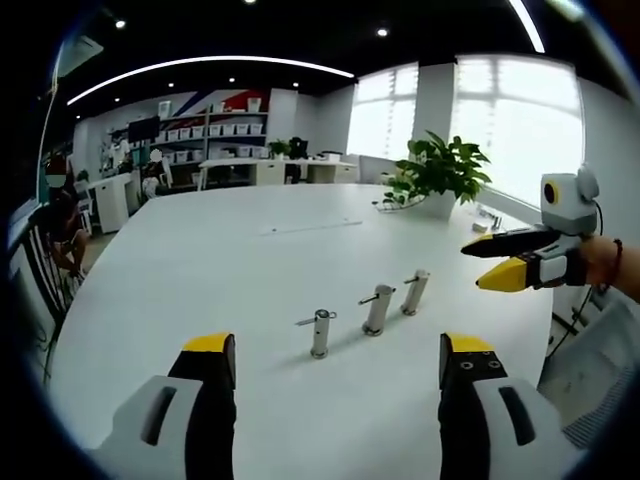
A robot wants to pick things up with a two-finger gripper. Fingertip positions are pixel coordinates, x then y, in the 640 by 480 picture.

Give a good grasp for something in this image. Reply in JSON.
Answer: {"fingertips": [[337, 310], [406, 309]]}

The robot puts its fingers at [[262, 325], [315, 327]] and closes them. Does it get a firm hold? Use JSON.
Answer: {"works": false, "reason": "finger_hits_object"}

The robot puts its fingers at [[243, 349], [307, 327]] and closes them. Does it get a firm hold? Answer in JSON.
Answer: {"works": false, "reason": "finger_hits_object"}

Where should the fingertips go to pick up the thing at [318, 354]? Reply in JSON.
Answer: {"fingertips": [[300, 319], [335, 357]]}

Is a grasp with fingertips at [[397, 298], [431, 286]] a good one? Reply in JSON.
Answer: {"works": true}

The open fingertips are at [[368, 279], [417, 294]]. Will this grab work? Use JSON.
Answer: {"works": false, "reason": "finger_hits_object"}

